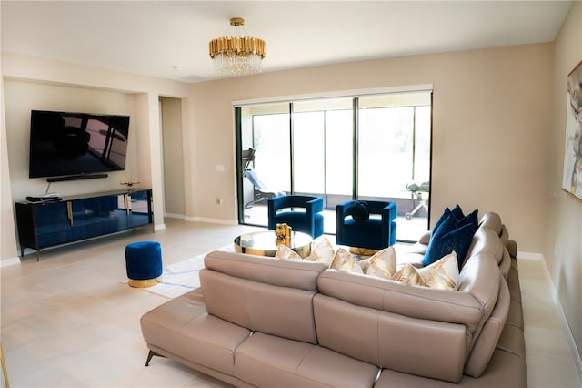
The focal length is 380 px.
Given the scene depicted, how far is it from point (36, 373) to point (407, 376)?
2.56 metres

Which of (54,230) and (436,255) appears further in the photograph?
(54,230)

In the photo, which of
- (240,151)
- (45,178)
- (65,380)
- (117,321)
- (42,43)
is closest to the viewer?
(65,380)

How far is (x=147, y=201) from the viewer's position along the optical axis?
22.5 ft

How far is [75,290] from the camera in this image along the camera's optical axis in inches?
166

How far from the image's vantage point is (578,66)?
116 inches

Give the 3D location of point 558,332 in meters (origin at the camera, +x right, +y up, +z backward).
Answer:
(2.23, -1.16, -3.15)

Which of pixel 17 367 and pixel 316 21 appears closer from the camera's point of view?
pixel 17 367

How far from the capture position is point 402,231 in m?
6.14

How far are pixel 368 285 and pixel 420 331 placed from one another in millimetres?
305

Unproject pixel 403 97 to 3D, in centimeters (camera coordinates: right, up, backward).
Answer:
(172, 147, -578)

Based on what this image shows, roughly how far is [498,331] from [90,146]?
6323 mm

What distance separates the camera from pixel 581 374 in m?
2.53

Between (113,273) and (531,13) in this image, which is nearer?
(531,13)

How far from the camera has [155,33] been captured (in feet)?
14.3

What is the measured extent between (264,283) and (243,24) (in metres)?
2.98

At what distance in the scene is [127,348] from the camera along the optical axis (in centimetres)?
298

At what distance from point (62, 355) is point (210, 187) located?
505cm

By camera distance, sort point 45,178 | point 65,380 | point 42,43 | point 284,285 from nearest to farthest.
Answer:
point 284,285 → point 65,380 → point 42,43 → point 45,178

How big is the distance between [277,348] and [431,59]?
4.83 meters

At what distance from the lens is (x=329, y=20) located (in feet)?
13.0

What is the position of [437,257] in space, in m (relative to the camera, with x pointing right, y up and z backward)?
(1.15, -0.50, -2.97)

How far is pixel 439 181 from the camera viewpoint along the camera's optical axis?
5555 millimetres
